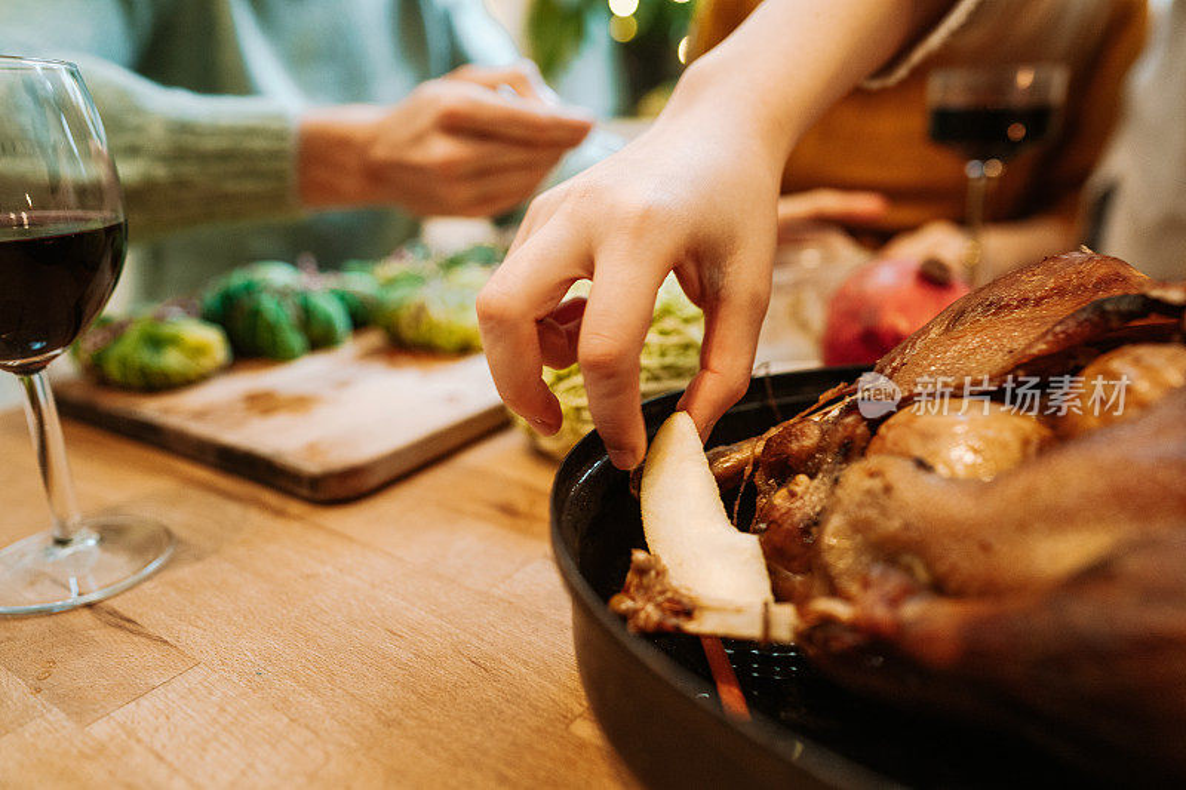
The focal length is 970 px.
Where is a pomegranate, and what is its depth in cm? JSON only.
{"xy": [885, 307], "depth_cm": 58.9}
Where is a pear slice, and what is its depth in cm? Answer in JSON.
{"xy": [698, 531], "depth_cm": 34.3}
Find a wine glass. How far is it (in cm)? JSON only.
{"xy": [992, 125], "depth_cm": 73.6}
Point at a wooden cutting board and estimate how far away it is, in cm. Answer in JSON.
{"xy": [312, 414], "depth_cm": 60.1}
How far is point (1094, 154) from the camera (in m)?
1.036
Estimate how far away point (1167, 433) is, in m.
0.287
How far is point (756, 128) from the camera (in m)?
0.414
